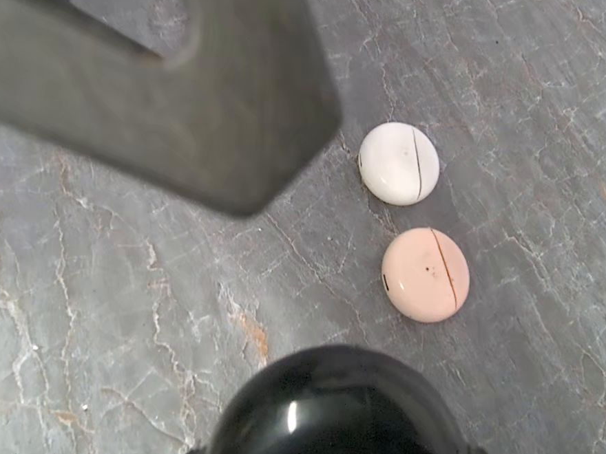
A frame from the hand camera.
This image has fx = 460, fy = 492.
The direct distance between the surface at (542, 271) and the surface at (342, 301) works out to 5 in.
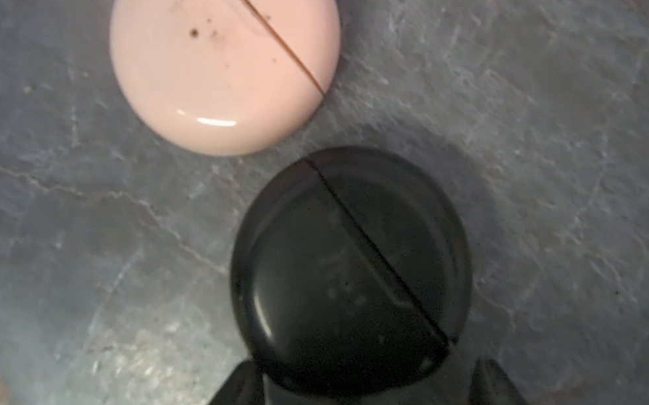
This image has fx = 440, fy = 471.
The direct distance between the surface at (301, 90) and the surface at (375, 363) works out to 2 in.
